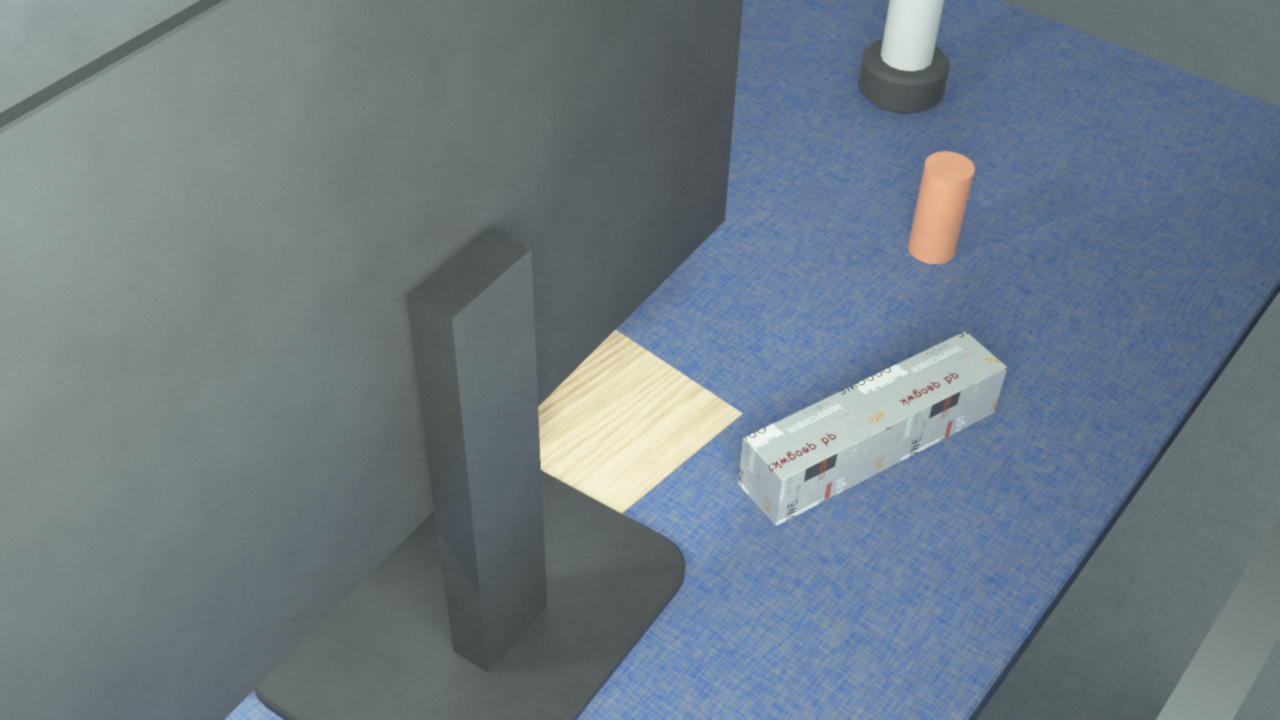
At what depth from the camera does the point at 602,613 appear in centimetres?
79.6

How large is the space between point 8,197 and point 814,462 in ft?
1.765

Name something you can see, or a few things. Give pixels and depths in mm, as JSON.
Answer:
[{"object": "box", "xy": [869, 427], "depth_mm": 857}]

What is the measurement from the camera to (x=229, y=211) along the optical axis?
474 mm

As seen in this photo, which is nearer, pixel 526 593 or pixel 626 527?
pixel 526 593

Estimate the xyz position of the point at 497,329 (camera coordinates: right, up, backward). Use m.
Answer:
(-0.063, 0.014, -0.613)

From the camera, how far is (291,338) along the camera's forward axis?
0.533 m

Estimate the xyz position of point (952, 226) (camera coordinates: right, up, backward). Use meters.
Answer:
(0.230, 0.098, -1.015)

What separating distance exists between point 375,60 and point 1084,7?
8.693 ft

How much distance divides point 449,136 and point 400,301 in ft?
0.242

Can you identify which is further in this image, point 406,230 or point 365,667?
point 365,667

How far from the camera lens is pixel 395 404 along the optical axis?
2.026 feet

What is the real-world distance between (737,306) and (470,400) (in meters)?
0.413

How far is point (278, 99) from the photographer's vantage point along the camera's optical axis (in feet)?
1.547

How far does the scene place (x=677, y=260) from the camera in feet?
2.692

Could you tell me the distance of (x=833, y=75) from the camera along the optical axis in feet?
3.995

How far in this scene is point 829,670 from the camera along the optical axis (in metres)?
0.785
